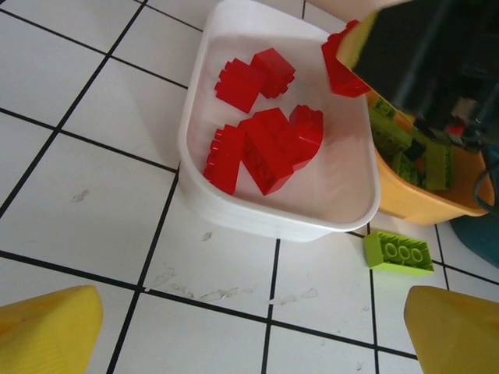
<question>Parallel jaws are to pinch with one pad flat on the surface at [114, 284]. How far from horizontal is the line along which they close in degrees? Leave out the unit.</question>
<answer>90</answer>
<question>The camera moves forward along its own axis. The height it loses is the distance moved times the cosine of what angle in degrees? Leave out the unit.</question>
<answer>37</answer>
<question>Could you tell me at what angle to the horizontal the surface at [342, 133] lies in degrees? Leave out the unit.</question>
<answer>88</answer>
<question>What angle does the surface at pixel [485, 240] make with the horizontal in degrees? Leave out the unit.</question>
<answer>86</answer>
